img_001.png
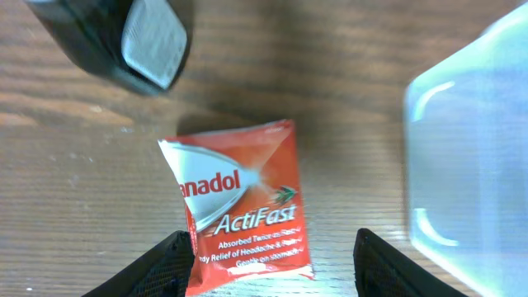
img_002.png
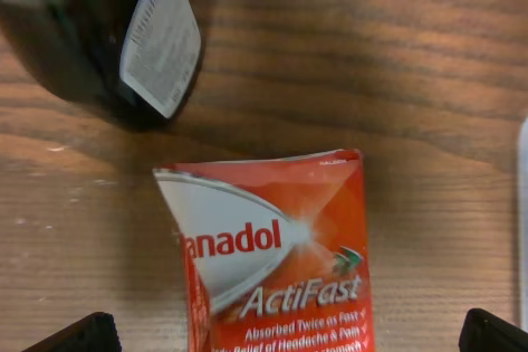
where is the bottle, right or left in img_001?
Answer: left
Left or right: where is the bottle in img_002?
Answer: left
